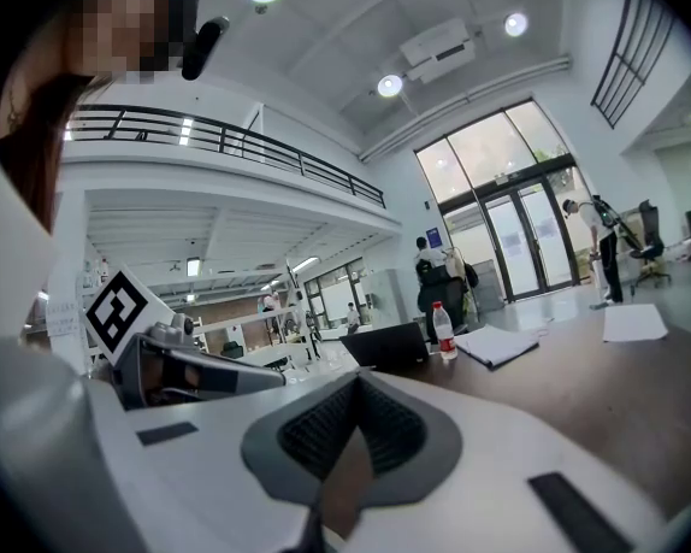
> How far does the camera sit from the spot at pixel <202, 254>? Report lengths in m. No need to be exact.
about 2.8 metres
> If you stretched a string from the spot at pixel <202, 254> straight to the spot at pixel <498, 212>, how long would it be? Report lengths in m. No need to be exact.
about 5.9 metres
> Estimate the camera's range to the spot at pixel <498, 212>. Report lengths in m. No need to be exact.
about 3.0 metres
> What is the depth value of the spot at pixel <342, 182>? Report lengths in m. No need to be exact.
about 3.5 metres
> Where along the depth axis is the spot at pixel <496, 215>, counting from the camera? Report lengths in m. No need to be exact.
about 3.1 metres
